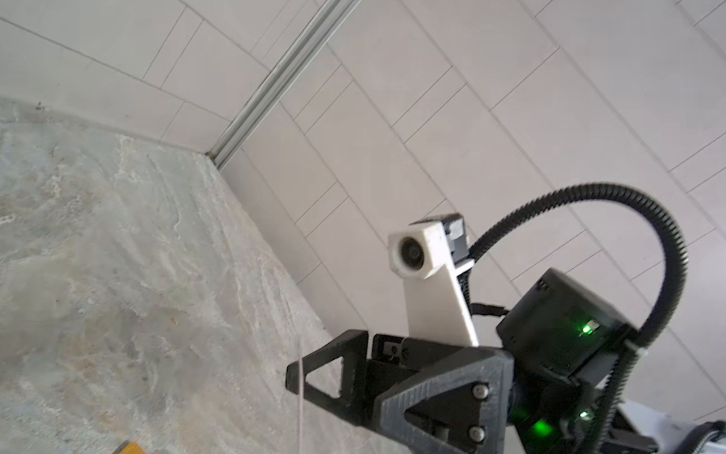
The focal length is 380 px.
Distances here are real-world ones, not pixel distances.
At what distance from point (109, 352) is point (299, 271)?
503mm

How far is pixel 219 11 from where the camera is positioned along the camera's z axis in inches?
23.38

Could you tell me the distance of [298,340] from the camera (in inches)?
23.59

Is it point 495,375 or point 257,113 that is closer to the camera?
point 495,375

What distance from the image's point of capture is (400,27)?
2.467 ft

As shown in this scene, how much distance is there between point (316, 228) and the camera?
0.796 meters

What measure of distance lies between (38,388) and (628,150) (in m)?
0.797

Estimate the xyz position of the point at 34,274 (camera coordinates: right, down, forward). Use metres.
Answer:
(-0.299, 0.038, 0.301)

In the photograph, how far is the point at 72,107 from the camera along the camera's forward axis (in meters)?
0.511

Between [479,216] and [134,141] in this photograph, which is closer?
[134,141]

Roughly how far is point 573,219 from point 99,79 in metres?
0.743

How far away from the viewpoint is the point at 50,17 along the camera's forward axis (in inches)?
16.63

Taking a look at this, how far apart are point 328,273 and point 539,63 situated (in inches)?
18.90

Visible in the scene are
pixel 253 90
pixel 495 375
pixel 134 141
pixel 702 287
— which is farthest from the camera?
pixel 253 90

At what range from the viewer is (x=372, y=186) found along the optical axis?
76.8 centimetres

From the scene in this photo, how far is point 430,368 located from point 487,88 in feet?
1.993

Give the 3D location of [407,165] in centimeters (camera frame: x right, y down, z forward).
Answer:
(7.4, -9.9, 75.1)

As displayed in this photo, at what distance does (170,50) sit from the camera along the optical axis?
572 millimetres

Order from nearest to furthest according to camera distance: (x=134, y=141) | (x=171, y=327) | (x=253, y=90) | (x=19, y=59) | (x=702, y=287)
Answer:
1. (x=171, y=327)
2. (x=19, y=59)
3. (x=134, y=141)
4. (x=702, y=287)
5. (x=253, y=90)

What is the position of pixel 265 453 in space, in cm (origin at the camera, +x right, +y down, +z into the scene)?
(-10.9, 23.8, 38.8)

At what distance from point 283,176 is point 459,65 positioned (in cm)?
37.0

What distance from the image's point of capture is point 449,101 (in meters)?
0.733

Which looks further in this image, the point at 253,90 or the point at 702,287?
the point at 253,90
